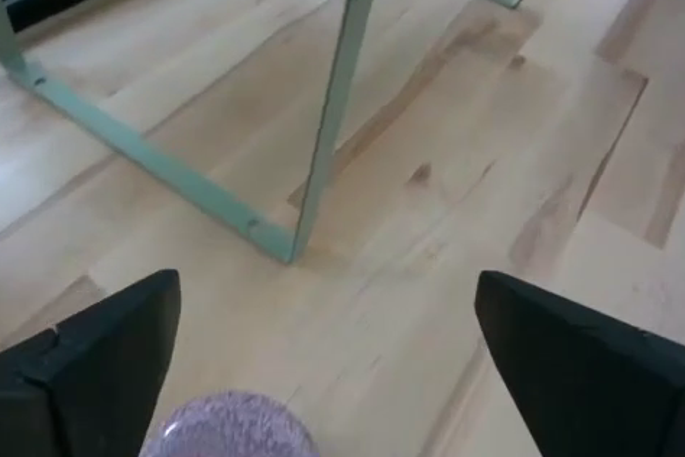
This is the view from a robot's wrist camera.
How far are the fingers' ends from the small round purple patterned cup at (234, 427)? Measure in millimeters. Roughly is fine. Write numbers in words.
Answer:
Eighty-one millimetres
